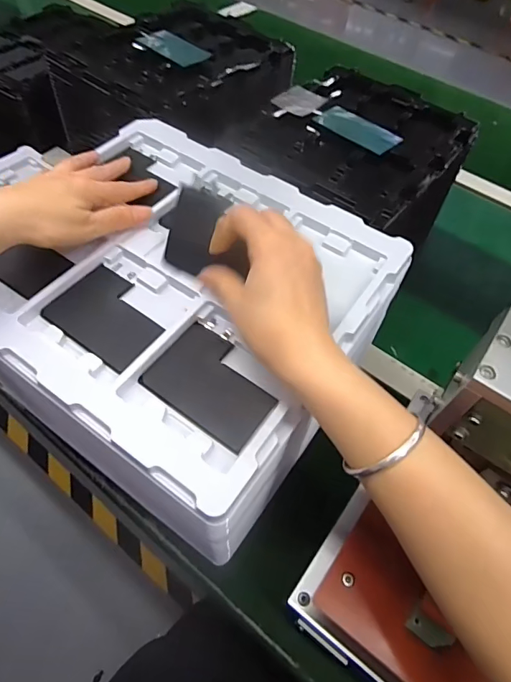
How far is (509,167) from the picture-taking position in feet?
2.684

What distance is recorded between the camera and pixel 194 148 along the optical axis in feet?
1.442

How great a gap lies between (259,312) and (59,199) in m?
0.178

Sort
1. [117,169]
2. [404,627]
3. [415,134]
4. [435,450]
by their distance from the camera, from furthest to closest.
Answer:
[415,134]
[117,169]
[404,627]
[435,450]

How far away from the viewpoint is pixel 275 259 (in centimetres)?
26.7

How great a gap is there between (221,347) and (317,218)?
15.9cm

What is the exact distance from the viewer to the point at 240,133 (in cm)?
48.7

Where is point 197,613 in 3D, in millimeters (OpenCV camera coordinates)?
(-82, 381, 616)

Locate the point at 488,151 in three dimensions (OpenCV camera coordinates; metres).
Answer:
(0.452, -0.367, 0.833)

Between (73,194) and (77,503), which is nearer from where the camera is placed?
(73,194)

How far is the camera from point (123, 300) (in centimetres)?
34.3

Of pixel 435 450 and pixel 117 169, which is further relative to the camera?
pixel 117 169

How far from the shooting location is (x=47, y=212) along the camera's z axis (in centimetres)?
30.9

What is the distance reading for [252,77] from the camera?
583mm

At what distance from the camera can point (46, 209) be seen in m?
0.309

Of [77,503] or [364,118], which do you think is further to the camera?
[77,503]

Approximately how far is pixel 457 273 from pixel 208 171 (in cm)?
41.1

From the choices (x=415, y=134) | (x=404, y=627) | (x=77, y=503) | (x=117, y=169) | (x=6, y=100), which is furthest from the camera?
(x=77, y=503)

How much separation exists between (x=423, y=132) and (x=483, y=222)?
280 mm

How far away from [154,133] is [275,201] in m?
0.158

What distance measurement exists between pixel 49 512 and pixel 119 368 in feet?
3.665

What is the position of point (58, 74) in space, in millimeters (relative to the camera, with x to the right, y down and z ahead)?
(-258, -349, 569)

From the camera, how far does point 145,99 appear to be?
52.3 cm
